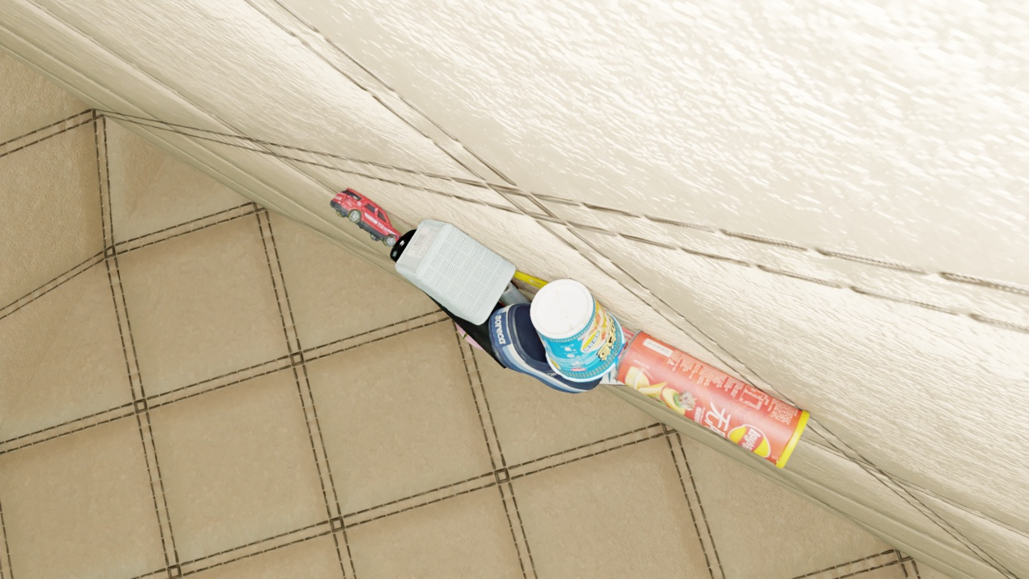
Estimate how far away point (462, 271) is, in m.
0.878
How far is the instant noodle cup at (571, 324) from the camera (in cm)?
83.9
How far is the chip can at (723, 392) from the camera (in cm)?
86.3
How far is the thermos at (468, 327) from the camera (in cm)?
109.7
